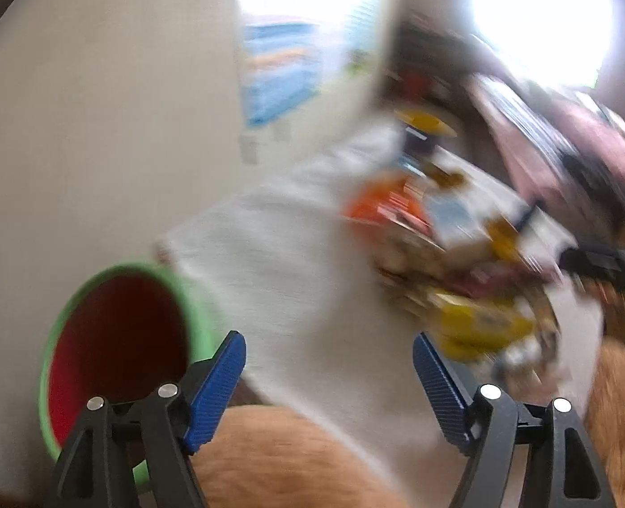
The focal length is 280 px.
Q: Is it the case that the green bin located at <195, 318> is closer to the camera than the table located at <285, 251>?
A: Yes
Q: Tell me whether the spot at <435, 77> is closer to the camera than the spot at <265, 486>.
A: No
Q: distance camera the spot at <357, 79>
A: 126.9 centimeters
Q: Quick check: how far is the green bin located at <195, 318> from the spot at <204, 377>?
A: 15.2 centimeters
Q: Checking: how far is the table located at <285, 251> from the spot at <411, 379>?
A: 18.8 centimeters
